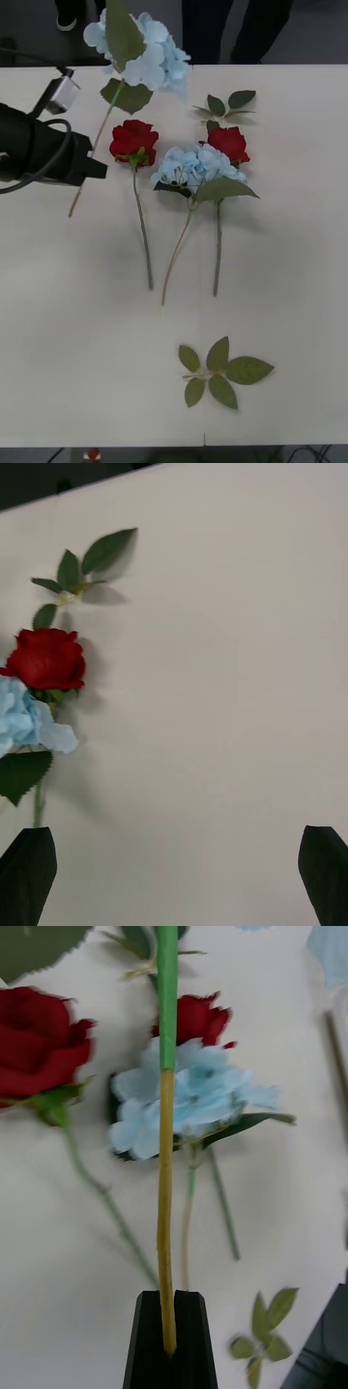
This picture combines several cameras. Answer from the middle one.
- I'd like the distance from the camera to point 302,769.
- 22.4 cm
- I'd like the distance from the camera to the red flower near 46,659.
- 27.4 cm
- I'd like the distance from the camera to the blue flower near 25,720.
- 27.3 cm
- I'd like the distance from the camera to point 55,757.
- 32.6 cm
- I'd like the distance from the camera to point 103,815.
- 29.3 cm
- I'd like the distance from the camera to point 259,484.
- 25.9 cm
